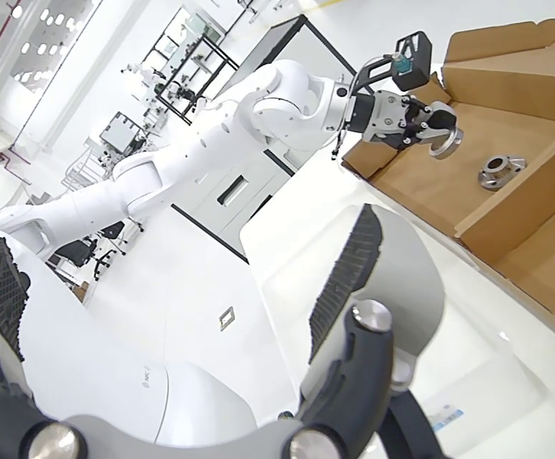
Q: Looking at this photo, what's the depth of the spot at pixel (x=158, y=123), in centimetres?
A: The spot at pixel (x=158, y=123) sits about 529.7cm away.
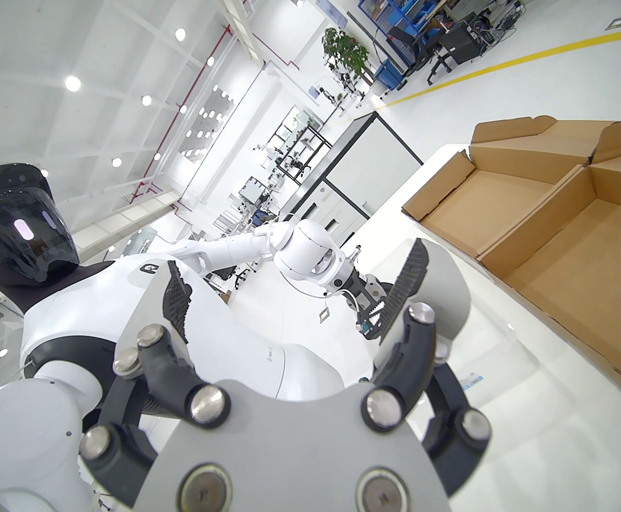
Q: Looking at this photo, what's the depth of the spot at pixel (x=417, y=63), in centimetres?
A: The spot at pixel (x=417, y=63) sits about 347.5cm away.
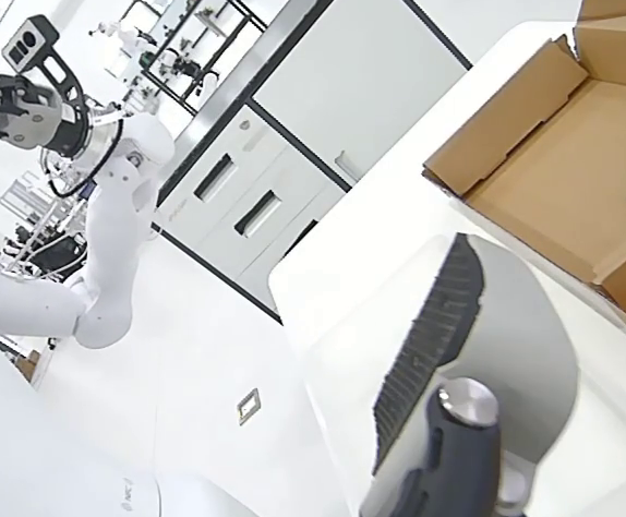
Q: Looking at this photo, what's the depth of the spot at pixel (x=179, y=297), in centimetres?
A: The spot at pixel (x=179, y=297) sits about 353.3cm away.
